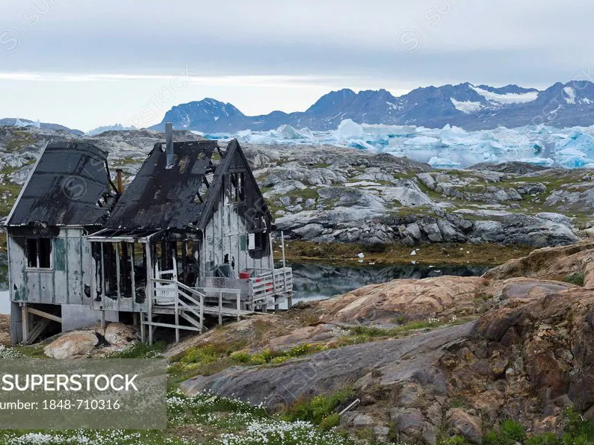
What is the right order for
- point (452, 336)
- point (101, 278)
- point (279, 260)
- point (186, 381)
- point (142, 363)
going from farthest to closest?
point (279, 260), point (101, 278), point (142, 363), point (186, 381), point (452, 336)

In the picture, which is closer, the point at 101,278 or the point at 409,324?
the point at 409,324

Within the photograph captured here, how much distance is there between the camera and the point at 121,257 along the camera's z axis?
40539mm

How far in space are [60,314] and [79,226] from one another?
5834mm

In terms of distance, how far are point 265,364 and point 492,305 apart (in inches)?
350

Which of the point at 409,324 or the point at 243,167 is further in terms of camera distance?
the point at 243,167

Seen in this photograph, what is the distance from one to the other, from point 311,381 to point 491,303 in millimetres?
9090

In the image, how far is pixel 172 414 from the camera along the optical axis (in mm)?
21830

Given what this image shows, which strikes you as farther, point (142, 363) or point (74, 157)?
point (74, 157)

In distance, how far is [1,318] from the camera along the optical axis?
45423mm

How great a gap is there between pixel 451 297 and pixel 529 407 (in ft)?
42.7

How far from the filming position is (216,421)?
21.0m

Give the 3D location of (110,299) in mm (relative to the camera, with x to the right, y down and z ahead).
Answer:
(-9182, 3786, 37179)

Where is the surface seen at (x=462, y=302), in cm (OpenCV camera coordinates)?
(672, 327, 2999)

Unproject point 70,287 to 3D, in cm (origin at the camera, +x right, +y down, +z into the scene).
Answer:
(-1149, 332, 3832)

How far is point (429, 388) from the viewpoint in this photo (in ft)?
63.5

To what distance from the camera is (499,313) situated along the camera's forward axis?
20095mm

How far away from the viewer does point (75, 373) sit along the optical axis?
28.8 metres

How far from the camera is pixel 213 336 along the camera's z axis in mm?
32765

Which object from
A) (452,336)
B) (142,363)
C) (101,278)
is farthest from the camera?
(101,278)

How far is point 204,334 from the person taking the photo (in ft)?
111

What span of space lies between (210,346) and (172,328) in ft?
24.0

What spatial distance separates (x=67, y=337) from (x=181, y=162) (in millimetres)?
10899
